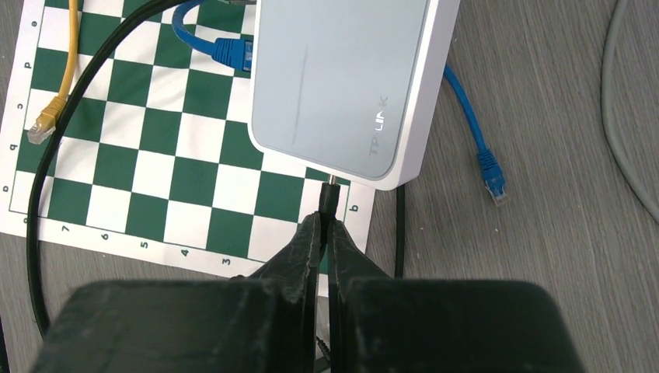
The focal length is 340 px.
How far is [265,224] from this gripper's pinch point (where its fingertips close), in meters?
0.139

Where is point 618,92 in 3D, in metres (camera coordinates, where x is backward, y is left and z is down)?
(-0.259, -0.223, -0.074)

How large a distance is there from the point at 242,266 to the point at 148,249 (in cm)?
8.3

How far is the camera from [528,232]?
263 millimetres

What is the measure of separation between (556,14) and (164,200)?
1.164ft

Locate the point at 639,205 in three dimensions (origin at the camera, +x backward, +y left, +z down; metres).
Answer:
(-0.256, -0.237, 0.014)

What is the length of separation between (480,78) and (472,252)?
0.139m

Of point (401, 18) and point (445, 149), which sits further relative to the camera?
point (445, 149)

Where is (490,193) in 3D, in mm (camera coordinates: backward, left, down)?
(-262, -125, 4)

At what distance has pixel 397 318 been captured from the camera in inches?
1.27

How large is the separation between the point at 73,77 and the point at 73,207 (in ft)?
0.378

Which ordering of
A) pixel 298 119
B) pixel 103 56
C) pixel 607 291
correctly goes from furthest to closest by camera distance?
pixel 103 56, pixel 607 291, pixel 298 119

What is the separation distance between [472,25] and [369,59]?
211 millimetres

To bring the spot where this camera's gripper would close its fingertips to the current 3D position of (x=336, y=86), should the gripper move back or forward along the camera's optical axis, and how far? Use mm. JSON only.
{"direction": "back", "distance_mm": 33}

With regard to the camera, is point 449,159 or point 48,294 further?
point 48,294

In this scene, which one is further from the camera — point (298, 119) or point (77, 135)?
point (77, 135)

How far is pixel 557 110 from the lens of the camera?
0.263 metres

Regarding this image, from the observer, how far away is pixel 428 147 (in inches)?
10.64

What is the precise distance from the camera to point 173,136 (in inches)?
11.26

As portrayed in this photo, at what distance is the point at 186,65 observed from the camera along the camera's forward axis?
0.942 ft

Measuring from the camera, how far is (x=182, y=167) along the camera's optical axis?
285mm

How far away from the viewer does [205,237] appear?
28.2 cm

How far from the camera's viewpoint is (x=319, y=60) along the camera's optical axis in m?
0.118

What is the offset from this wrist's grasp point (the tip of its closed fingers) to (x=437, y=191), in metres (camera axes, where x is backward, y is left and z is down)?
(-0.119, -0.088, -0.014)

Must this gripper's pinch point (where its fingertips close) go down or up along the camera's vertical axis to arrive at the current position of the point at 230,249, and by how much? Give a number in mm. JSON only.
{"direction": "down", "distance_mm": 34}

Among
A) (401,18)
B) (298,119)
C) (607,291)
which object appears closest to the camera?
(401,18)

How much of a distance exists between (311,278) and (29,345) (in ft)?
1.170
